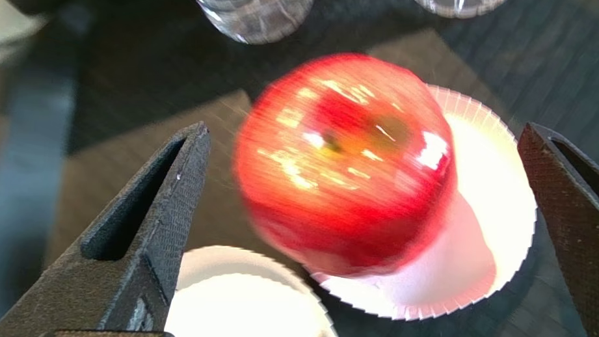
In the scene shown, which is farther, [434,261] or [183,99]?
[183,99]

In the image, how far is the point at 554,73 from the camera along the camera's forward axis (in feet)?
0.638

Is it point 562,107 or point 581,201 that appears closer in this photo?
point 581,201

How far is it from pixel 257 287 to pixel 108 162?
118 mm

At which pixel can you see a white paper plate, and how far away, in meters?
(493, 224), 0.170 meters

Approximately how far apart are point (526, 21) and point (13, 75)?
0.288 meters

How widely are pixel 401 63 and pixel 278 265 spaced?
0.122m

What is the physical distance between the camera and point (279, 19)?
23.4cm

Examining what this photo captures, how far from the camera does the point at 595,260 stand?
0.083 m

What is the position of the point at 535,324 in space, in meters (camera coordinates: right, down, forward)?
(0.094, 0.062, 0.162)

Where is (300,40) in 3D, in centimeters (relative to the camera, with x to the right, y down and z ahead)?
(0.1, -7.5, 24.0)

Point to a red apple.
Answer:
(346, 162)

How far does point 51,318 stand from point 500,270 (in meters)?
0.150

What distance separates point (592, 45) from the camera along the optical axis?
194 millimetres

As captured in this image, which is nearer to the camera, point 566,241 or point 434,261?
point 566,241

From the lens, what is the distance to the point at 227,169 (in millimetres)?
224

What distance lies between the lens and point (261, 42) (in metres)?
0.245

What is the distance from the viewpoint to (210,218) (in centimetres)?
21.6

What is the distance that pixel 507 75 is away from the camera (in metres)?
0.200
